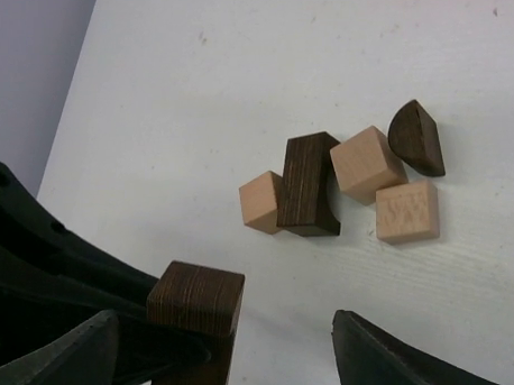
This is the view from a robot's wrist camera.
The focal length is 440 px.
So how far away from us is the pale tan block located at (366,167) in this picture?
0.244 meters, roughly.
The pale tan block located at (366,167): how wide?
Probably around 0.033 meters.
